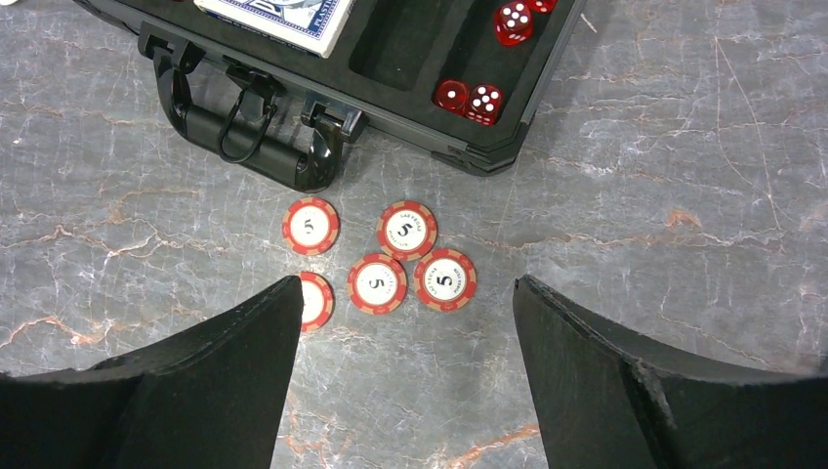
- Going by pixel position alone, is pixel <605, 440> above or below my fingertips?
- below
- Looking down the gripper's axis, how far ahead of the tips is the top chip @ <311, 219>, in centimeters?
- about 10.8 centimeters
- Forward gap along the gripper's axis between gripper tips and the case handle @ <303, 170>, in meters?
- about 0.121 meters
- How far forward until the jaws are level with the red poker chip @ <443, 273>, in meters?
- about 0.073 meters
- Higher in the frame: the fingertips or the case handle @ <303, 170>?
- the case handle @ <303, 170>
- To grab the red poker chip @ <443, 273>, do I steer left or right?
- right
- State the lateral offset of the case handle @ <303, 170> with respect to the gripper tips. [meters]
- 0.068 meters to the left
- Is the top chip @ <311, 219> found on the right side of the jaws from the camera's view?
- no
